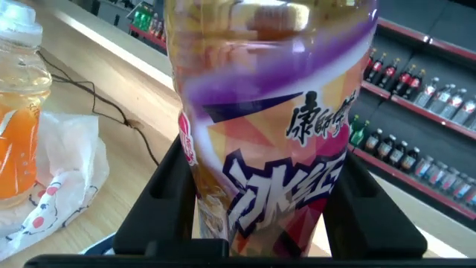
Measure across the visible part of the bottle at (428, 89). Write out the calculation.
Real size ≈ 23.3 cm
Opposite edges: (418, 106), (437, 76)
Size in the image = √((437 - 418)² + (106 - 76)²) = 36 px
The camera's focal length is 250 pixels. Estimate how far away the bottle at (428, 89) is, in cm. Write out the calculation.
Depth = focal length · real size / size in the image = 250 · 23.3 / 36 = 161.8 cm
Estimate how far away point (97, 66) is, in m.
0.670
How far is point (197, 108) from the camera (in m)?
0.065
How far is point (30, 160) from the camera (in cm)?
29.3
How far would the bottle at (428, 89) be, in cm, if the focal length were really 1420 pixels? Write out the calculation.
Depth = focal length · real size / size in the image = 1420 · 23.3 / 36 = 919.1 cm
